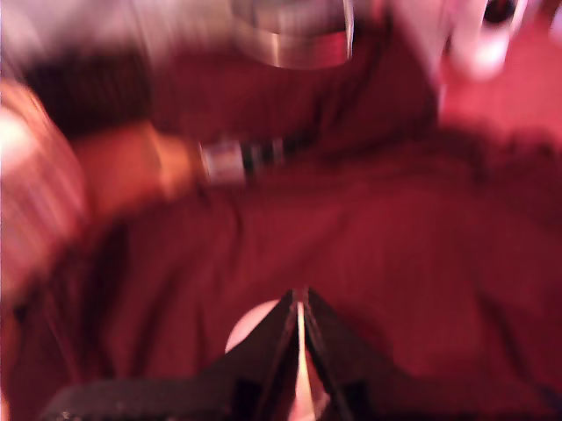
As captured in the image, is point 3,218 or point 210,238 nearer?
point 3,218

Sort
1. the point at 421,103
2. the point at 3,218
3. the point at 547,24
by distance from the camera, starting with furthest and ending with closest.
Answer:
1. the point at 547,24
2. the point at 421,103
3. the point at 3,218

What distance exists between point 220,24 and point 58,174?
240 millimetres

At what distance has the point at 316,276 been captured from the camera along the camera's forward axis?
404 mm

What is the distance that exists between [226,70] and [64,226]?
0.745 feet

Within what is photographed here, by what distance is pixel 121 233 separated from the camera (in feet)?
1.39

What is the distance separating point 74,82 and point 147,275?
0.879 feet

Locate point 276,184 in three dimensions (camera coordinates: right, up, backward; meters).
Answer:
(-0.008, 0.034, -0.453)

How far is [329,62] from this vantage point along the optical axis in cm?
41.0

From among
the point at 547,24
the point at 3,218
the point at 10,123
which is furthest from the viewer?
the point at 547,24

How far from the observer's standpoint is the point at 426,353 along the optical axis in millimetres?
358

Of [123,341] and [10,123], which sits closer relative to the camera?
[123,341]

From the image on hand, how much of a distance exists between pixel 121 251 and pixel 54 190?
0.281 feet

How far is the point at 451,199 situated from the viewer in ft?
1.50

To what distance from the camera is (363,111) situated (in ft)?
1.41

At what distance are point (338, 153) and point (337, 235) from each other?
96mm

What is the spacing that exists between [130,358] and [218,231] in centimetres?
15.0

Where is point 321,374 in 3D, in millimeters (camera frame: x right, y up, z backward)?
(9, -36, -89)

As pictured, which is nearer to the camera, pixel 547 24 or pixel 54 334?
pixel 54 334

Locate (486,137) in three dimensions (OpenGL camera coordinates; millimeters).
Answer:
(230, 87, -452)

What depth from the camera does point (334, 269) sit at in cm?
40.9

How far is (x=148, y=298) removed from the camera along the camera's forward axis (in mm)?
385

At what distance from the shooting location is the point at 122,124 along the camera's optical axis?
0.53m
